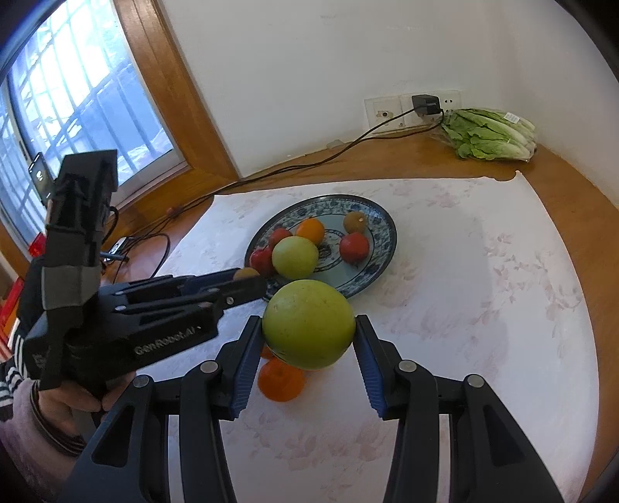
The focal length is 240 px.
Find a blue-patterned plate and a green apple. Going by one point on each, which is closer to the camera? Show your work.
Blue-patterned plate: at (347, 278), depth ≈ 23.6 cm
Green apple: at (308, 320), depth ≈ 10.0 cm
Compare the depths: 10.0 < 23.6
Closer to the camera: green apple
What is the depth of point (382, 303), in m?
0.21
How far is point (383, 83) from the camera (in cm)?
41.4
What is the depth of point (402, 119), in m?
0.47
